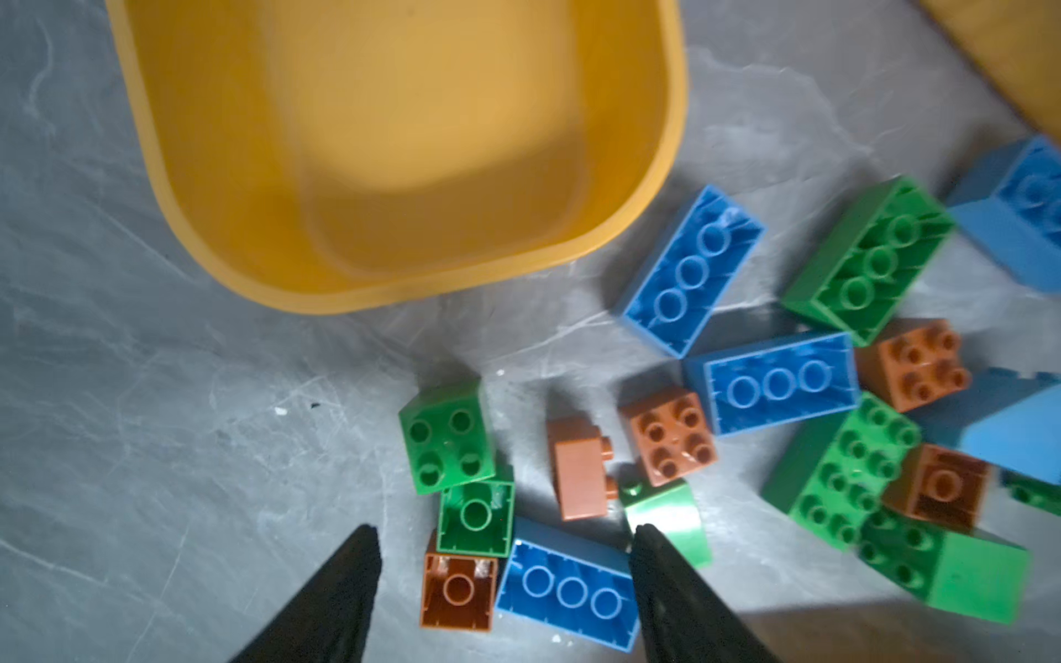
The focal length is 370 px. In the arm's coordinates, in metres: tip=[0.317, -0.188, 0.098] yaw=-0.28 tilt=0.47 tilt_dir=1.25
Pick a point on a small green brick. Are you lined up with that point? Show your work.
Small green brick: at (849, 288)
Going straight down, the gripper lands at: (504, 447)
Gap right in the image ≈ 0.157 m
Gap up in the image ≈ 0.070 m
Image right, in the arm's axes = (cos(yaw), sin(yaw)) = (cos(-0.28), sin(-0.28)) = (0.961, -0.276)
Image up, in the arm's axes = (-sin(yaw), cos(yaw)) = (0.276, 0.961)
Move = gap right × image right + gap up × image up = 0.157 × (0.961, -0.276) + 0.070 × (0.276, 0.961) = (0.170, 0.024) m
Goal = tip + move = (0.317, -0.188) + (0.170, 0.024) = (0.487, -0.164) m
Distance to move = √(0.170² + 0.024²) = 0.172 m
Lined up (within 0.02 m)? 0.172 ≥ 0.02, so no
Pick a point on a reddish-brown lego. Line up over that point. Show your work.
Reddish-brown lego: at (912, 369)
Going straight down, the gripper lands at: (504, 447)
Gap right in the image ≈ 0.183 m
Gap up in the image ≈ 0.036 m
Image right, in the arm's axes = (cos(yaw), sin(yaw)) = (cos(-0.28), sin(-0.28)) = (0.961, -0.276)
Image up, in the arm's axes = (-sin(yaw), cos(yaw)) = (0.276, 0.961)
Move = gap right × image right + gap up × image up = 0.183 × (0.961, -0.276) + 0.036 × (0.276, 0.961) = (0.186, -0.016) m
Goal = tip + move = (0.317, -0.188) + (0.186, -0.016) = (0.503, -0.204) m
Distance to move = √(0.186² + (-0.016)²) = 0.187 m
Lined up before moving (within 0.02 m)? 0.187 ≥ 0.02, so no
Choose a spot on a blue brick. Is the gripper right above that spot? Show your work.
Blue brick: at (665, 307)
Going straight down, the gripper lands at: (504, 447)
Gap right in the image ≈ 0.074 m
Gap up in the image ≈ 0.063 m
Image right, in the arm's axes = (cos(yaw), sin(yaw)) = (cos(-0.28), sin(-0.28)) = (0.961, -0.276)
Image up, in the arm's axes = (-sin(yaw), cos(yaw)) = (0.276, 0.961)
Move = gap right × image right + gap up × image up = 0.074 × (0.961, -0.276) + 0.063 × (0.276, 0.961) = (0.089, 0.040) m
Goal = tip + move = (0.317, -0.188) + (0.089, 0.040) = (0.406, -0.148) m
Distance to move = √(0.089² + 0.040²) = 0.098 m
Lined up (within 0.02 m)? 0.098 ≥ 0.02, so no
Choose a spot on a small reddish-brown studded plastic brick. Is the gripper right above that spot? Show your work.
Small reddish-brown studded plastic brick: at (665, 420)
Going straight down, the gripper lands at: (504, 447)
Gap right in the image ≈ 0.072 m
Gap up in the image ≈ 0.015 m
Image right, in the arm's axes = (cos(yaw), sin(yaw)) = (cos(-0.28), sin(-0.28)) = (0.961, -0.276)
Image up, in the arm's axes = (-sin(yaw), cos(yaw)) = (0.276, 0.961)
Move = gap right × image right + gap up × image up = 0.072 × (0.961, -0.276) + 0.015 × (0.276, 0.961) = (0.073, -0.005) m
Goal = tip + move = (0.317, -0.188) + (0.073, -0.005) = (0.390, -0.193) m
Distance to move = √(0.073² + (-0.005)²) = 0.073 m
Lined up (within 0.02 m)? 0.073 ≥ 0.02, so no
